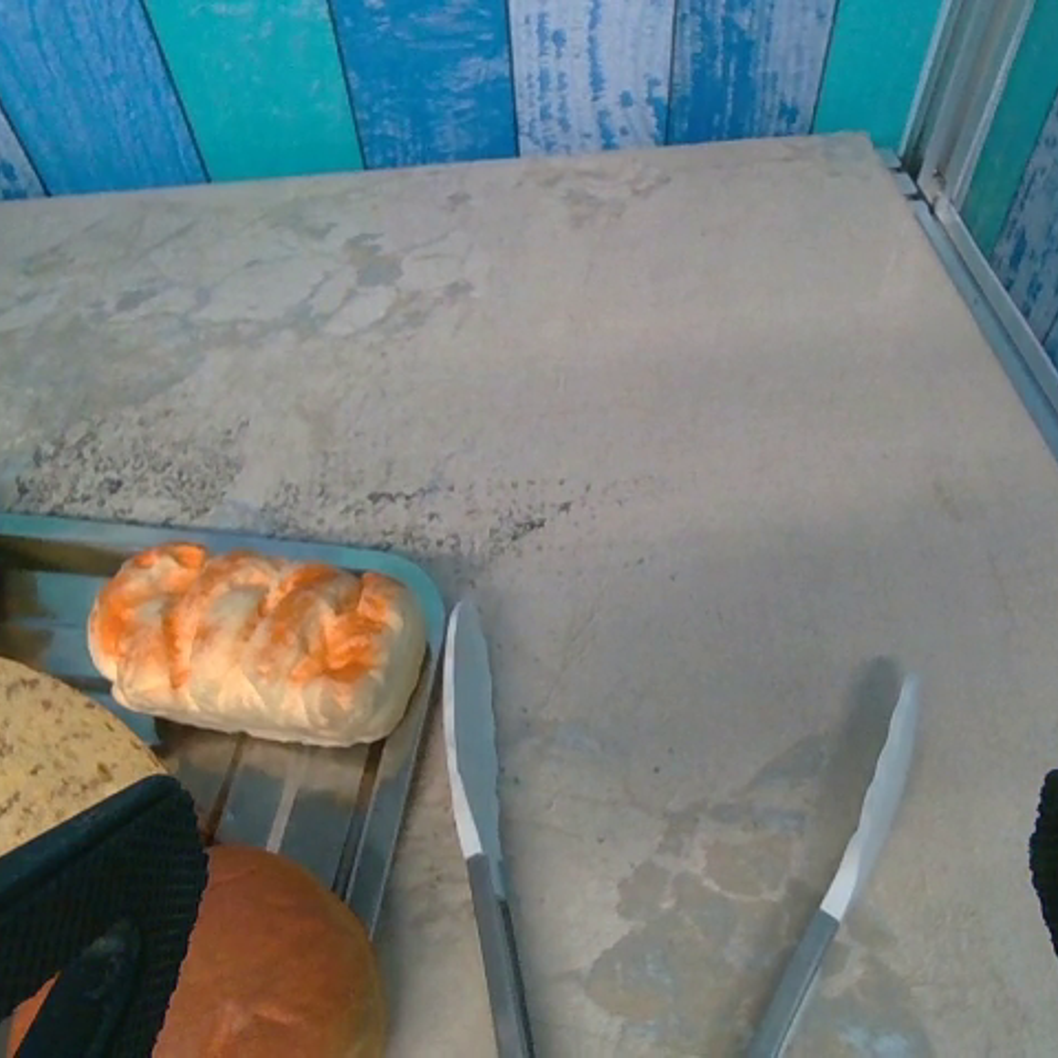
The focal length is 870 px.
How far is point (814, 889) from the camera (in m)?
0.28
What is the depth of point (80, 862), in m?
0.07
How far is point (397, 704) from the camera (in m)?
0.29
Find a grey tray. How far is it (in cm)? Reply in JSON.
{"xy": [320, 805], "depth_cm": 29.7}
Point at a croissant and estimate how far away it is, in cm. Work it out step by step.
Pixel: (241, 640)
Edge pixels: (91, 616), (417, 672)
Span in pixels = √((417 − 91)² + (672 − 616)²) = 331 px
Physical span ≈ 11.2 cm
Depth = focal length × physical span ÷ span in pixels = 870 × 11.2 ÷ 331 = 29.4 cm
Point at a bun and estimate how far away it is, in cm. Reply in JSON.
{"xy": [281, 979], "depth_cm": 21.9}
